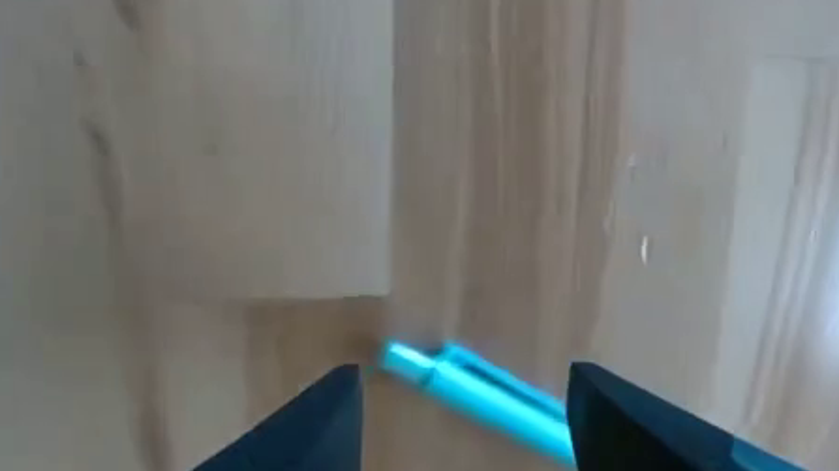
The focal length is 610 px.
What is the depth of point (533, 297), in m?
0.14
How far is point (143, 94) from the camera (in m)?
0.12
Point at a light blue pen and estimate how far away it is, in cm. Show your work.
Location: (481, 389)
Edge pixels: (473, 417), (500, 369)
Size in the image = √((500 − 473)² + (417 − 369)²) = 55 px
Real size ≈ 1.3 cm
Depth = focal length × real size / size in the image = 610 × 1.3 / 55 = 14.4 cm
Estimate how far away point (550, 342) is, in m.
0.15
